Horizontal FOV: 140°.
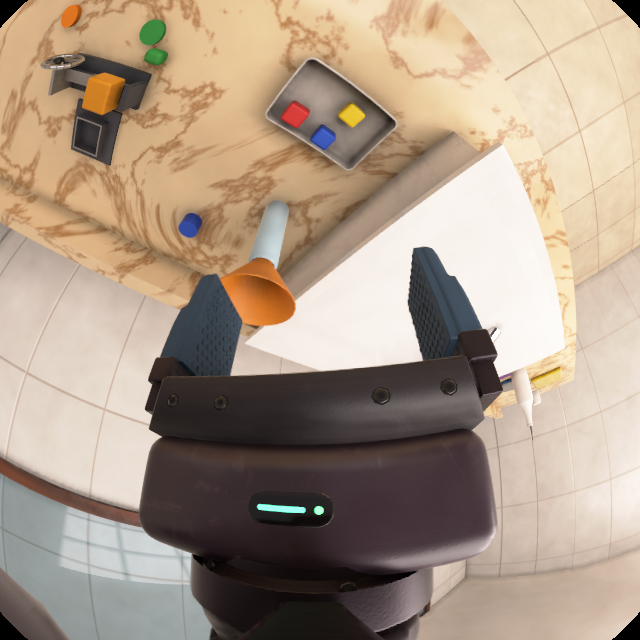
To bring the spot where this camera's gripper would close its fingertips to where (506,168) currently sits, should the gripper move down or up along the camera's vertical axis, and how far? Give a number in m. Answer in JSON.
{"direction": "up", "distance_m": 0.143}

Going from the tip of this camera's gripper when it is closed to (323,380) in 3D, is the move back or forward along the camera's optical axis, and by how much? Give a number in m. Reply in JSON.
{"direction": "back", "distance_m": 0.063}

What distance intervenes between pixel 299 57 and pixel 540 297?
534 mm

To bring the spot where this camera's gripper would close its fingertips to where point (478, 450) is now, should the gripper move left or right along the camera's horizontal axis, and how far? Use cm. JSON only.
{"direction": "right", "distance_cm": 3.8}

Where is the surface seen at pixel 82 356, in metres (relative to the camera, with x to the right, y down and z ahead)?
(-0.857, 0.132, 0.661)

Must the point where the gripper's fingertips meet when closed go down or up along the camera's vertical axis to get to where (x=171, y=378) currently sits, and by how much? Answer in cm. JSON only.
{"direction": "down", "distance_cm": 3.5}

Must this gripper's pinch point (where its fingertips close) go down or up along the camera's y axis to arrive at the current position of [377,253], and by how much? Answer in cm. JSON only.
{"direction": "up", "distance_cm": 6.7}

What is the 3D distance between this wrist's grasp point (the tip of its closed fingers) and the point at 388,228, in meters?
0.192

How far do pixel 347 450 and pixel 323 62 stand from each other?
35.6 cm

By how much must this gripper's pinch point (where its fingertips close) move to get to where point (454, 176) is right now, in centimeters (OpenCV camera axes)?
(14.1, -13.2, 8.7)

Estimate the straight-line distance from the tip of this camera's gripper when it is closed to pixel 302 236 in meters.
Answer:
0.352

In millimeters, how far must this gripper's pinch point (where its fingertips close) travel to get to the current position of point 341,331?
348

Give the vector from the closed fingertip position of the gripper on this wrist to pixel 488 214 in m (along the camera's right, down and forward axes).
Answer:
(0.200, -0.108, 0.115)

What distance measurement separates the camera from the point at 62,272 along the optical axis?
0.681 meters

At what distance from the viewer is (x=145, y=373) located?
31.99 inches

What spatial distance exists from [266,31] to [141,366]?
102.5 centimetres

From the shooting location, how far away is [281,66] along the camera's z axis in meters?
0.211

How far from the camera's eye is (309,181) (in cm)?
36.1

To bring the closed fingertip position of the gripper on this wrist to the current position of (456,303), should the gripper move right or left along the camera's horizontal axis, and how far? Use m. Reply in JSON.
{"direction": "right", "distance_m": 0.050}

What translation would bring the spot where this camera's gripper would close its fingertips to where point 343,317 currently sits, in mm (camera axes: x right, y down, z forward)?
(41, 12, 306)
